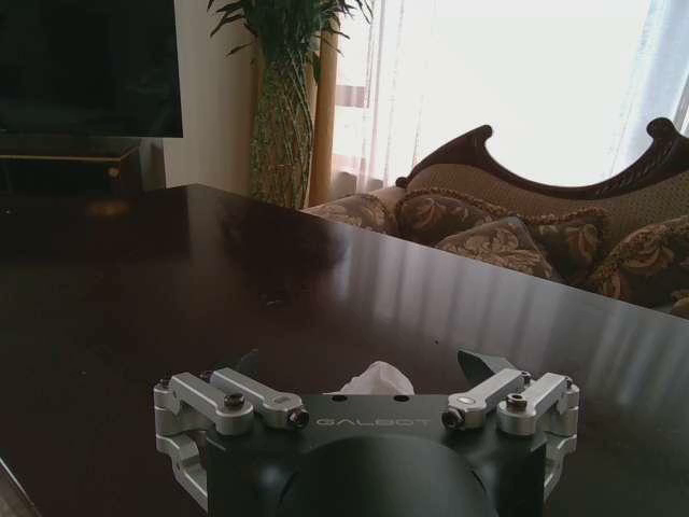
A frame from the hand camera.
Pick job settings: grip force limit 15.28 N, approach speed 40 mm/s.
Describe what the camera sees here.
A gripper is held over a dark glossy table with a crumpled white item on it, and a carved sofa with cushions, a tall plant, a dark screen and a bright curtained window are in the background.

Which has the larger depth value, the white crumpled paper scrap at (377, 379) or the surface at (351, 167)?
surface at (351, 167)

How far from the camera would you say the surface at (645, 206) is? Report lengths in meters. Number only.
1.35

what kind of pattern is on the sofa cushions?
floral or leafy

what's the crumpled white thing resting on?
the dark table

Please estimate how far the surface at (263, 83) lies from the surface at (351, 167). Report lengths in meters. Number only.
0.93

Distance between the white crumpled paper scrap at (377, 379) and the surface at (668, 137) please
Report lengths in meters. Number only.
1.55

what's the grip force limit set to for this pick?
The grip force limit is 15.28 N.

